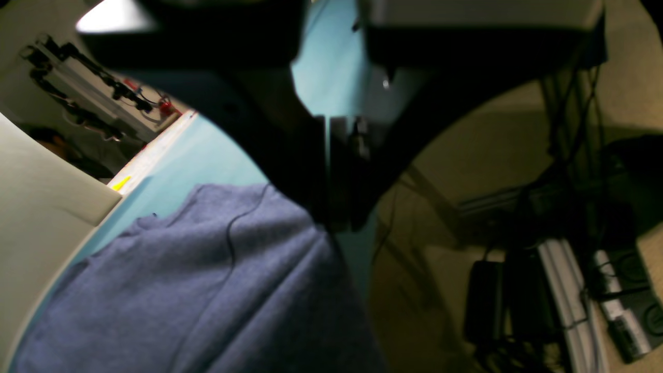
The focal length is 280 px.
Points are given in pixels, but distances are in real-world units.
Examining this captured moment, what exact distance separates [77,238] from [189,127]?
38.6 centimetres

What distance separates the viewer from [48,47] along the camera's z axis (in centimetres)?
131.3

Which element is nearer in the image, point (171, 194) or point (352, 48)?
point (352, 48)

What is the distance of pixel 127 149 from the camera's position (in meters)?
1.551

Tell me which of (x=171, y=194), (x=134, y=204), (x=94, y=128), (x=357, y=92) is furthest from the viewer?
(x=94, y=128)

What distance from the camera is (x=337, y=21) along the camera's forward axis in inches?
17.64

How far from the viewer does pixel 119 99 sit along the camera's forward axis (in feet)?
5.048

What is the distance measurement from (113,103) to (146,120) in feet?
0.556

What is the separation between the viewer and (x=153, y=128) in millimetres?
1680

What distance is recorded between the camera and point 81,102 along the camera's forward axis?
140.4 cm

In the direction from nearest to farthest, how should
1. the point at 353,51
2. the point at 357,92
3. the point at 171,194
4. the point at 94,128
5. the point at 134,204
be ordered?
1. the point at 357,92
2. the point at 353,51
3. the point at 171,194
4. the point at 134,204
5. the point at 94,128

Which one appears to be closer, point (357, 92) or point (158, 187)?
point (357, 92)

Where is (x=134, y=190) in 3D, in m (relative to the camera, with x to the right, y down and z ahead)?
(-0.445, 0.008, 0.638)

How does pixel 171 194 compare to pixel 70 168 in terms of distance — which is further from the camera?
pixel 70 168

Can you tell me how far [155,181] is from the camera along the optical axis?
1.850 feet

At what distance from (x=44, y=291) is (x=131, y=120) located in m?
1.289

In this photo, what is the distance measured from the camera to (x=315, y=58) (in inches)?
15.50

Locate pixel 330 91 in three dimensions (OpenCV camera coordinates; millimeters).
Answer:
(2, -93, 265)

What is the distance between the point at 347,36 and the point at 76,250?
715 millimetres

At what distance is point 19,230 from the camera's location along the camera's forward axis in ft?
1.764

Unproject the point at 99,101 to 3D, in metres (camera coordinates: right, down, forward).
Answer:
(-1.206, -0.449, 1.465)

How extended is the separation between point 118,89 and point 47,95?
0.314 metres

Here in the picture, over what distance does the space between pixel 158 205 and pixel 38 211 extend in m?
0.383
